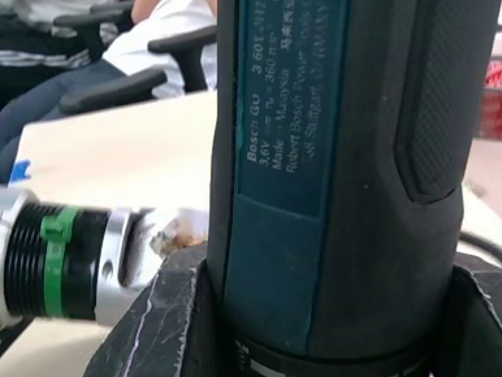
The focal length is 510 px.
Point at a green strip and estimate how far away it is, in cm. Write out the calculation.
Location: (57, 229)
Endpoints: (47, 313), (61, 211)
Apparent size = √((61 - 47)² + (313 - 211)²) = 103 px
Physical size ≈ 5.0 cm
Distance from the camera = focal length · physical size / apparent size = 510 · 5.0 / 103 = 24.8 cm
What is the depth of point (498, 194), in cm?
41.5
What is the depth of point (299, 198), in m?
0.062
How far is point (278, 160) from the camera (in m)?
0.062
